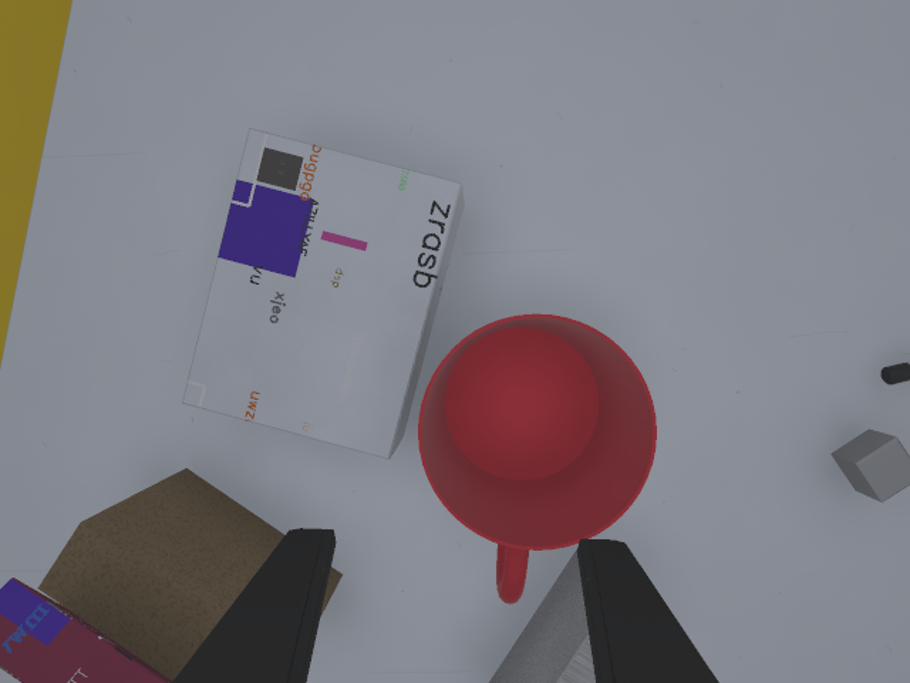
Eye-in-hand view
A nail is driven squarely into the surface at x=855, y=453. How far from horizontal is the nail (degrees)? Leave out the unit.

0

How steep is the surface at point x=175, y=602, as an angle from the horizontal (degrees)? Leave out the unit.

0

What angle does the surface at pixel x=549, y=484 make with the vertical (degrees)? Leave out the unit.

8

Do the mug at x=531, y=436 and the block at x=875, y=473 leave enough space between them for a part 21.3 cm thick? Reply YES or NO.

NO.

